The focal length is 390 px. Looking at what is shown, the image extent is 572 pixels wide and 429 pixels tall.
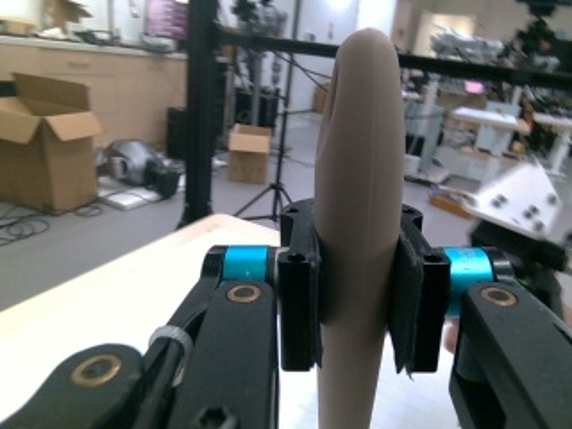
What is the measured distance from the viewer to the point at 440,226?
2.534 metres

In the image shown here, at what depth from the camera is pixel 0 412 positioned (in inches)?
13.95

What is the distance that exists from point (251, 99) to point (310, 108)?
6.033 ft

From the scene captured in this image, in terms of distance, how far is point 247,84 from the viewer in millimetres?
3633

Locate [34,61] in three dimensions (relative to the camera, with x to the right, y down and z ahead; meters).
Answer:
(-1.478, -0.902, 2.366)

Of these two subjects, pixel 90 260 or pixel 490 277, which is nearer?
pixel 490 277

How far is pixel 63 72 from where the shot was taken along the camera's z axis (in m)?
2.523

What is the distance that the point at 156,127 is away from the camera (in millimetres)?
3296

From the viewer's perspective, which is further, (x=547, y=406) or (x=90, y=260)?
(x=90, y=260)

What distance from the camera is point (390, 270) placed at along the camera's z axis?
88mm

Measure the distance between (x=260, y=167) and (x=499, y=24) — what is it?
129.04 inches

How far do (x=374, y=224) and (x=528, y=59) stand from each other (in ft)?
3.454

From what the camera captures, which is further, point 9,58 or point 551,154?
point 551,154

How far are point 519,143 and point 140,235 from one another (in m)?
4.521

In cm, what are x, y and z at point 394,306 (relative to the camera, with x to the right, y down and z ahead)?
(2.5, 2.1, 8.9)

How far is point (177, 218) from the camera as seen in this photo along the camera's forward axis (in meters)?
2.209

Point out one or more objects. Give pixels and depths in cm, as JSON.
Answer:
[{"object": "handle", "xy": [358, 222], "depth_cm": 8.2}]

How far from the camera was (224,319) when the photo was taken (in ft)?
0.214
